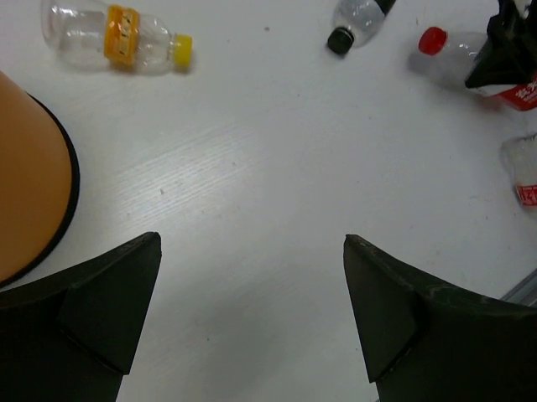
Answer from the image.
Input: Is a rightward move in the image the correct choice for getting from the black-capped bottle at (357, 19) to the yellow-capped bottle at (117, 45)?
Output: no
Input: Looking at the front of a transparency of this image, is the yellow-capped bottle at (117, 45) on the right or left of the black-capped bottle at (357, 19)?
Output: left
